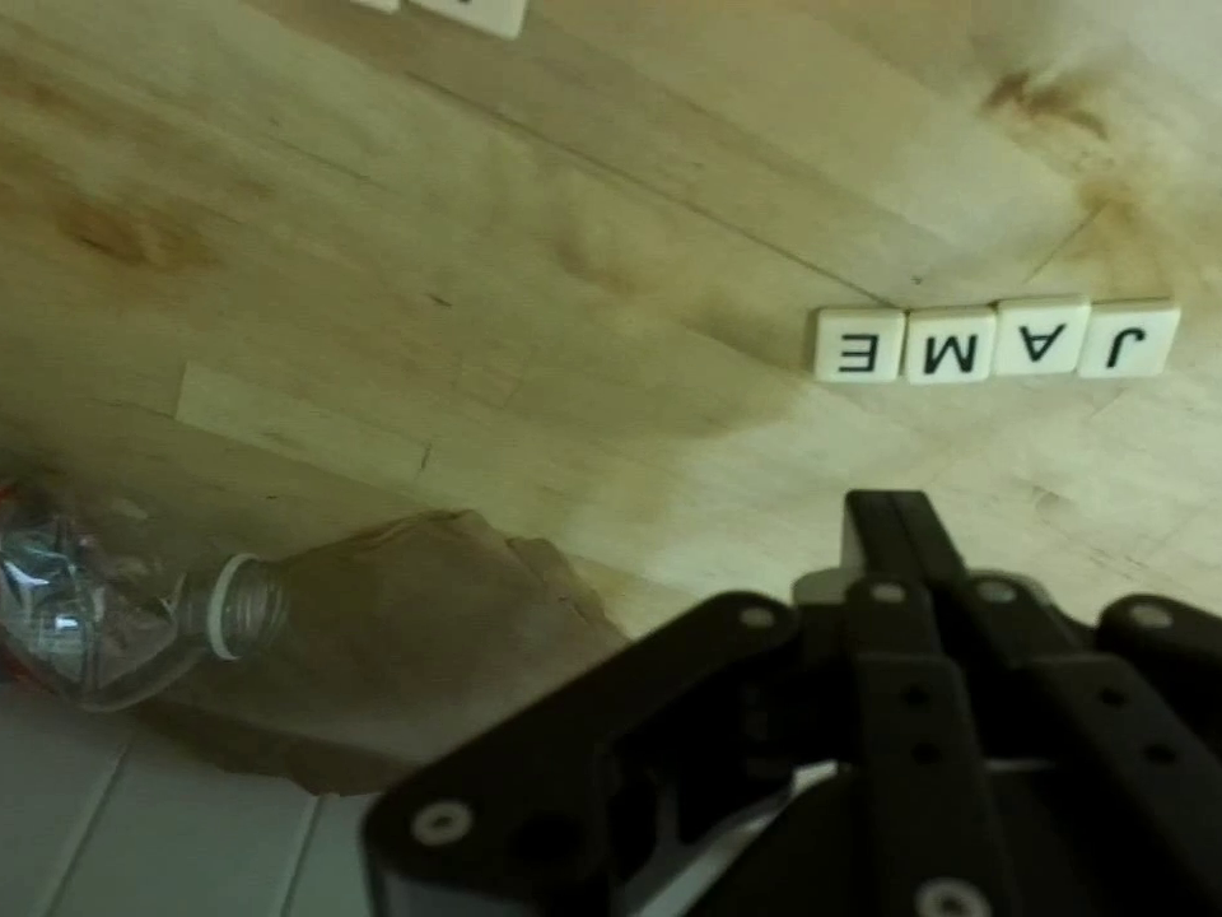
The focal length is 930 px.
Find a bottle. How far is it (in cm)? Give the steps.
Location: (64, 594)
Edge pixels: (54, 692), (102, 495)
Apparent span = sqrt((102 - 54)**2 + (692 - 495)**2) = 203 px
Real span ~ 5.3 cm
Distance from the camera = focal length * real span / apparent span = 930 * 5.3 / 203 = 24.3 cm
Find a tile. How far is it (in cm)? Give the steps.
Location: (1043, 322)
Edge pixels: (997, 337), (1085, 334)
Apparent span = sqrt((1085 - 997)**2 + (337 - 334)**2) = 88 px
Real span ~ 1.8 cm
Distance from the camera = focal length * real span / apparent span = 930 * 1.8 / 88 = 19.0 cm
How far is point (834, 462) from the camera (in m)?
0.237
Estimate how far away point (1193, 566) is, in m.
0.264
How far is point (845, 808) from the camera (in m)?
0.089
